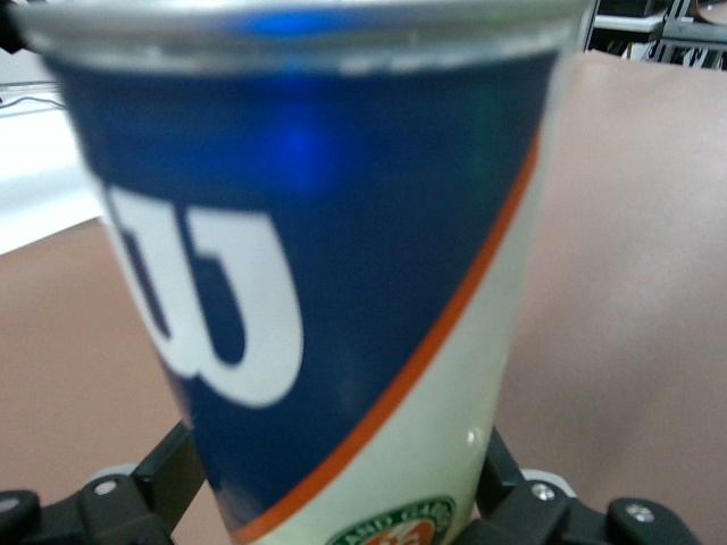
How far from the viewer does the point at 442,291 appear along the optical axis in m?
0.084

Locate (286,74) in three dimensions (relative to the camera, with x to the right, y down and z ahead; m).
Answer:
(-0.012, -0.031, 0.066)

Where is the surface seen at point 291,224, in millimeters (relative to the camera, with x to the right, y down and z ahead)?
(-12, -9, 72)

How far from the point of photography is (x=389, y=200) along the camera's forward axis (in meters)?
0.073

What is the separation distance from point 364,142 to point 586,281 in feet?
1.060

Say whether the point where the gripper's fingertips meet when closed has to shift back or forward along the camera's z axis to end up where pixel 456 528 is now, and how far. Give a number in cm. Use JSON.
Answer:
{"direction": "back", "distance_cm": 4.5}

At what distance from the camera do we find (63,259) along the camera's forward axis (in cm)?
38.2

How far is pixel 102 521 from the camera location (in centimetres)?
9.1

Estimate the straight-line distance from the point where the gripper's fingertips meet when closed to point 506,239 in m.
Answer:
0.100

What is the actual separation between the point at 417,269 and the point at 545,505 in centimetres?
6.5

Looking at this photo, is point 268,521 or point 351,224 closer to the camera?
point 351,224

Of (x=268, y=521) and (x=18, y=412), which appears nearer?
(x=268, y=521)

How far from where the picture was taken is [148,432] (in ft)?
0.799

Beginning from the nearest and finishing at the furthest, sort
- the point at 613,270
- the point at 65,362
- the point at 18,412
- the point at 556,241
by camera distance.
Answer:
the point at 18,412, the point at 65,362, the point at 613,270, the point at 556,241

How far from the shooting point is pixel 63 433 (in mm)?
244

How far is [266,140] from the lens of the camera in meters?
0.068

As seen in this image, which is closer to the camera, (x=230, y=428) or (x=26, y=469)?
(x=230, y=428)

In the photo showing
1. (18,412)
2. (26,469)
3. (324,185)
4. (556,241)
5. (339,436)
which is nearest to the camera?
(324,185)

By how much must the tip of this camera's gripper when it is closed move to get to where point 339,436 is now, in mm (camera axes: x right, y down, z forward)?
(5, -29, -74)

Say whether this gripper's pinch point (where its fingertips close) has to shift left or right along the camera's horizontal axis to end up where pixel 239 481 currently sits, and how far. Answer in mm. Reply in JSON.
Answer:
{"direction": "left", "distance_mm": 20}

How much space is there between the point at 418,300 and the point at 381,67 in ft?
0.132

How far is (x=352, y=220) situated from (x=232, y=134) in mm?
23

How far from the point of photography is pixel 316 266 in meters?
0.075

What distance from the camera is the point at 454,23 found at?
0.248ft

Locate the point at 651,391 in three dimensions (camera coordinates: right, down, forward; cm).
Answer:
(16.8, 6.7, 25.7)

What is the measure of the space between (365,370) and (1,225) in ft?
1.675

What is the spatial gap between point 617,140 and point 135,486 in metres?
0.645
